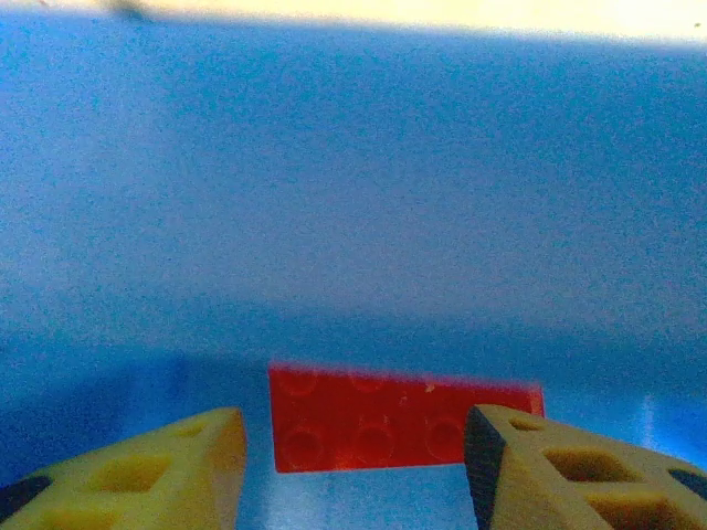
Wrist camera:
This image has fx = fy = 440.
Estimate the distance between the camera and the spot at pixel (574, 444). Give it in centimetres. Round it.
7 centimetres.
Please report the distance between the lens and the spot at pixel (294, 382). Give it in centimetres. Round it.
10 centimetres.
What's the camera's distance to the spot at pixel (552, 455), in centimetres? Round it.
7 centimetres.
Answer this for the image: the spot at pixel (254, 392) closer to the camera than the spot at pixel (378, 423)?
No.
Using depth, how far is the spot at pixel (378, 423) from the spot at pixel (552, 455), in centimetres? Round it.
4 centimetres.
